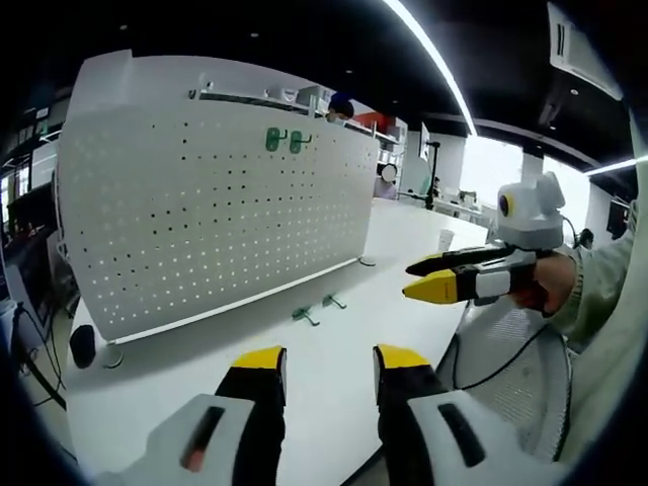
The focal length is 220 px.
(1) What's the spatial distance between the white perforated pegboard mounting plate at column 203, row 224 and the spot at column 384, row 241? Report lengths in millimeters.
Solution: around 707 millimeters
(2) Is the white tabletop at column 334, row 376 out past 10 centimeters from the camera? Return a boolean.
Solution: true
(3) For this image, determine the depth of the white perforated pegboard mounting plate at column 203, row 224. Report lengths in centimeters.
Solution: around 29.4 centimeters
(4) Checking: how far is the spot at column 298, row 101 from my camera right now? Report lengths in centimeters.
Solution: around 250.7 centimeters
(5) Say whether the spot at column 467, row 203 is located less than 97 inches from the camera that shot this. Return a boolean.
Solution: false
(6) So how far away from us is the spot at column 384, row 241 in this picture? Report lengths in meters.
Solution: around 0.858 meters
